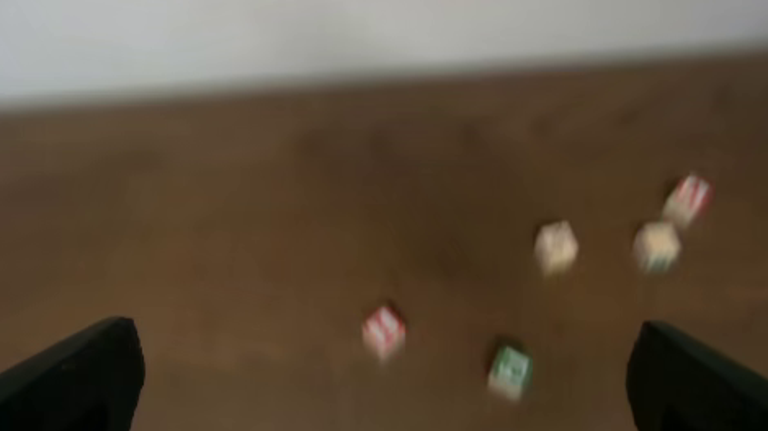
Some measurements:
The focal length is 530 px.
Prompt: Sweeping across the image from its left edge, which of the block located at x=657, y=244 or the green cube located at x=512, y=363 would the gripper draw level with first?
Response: the green cube

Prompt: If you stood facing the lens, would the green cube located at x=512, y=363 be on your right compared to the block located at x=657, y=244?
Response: yes

